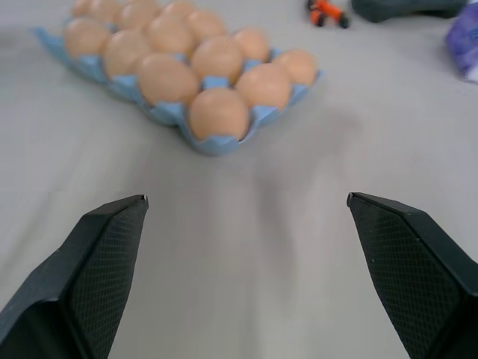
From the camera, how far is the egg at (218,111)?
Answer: 0.198 m
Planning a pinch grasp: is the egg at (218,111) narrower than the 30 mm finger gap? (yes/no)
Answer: No
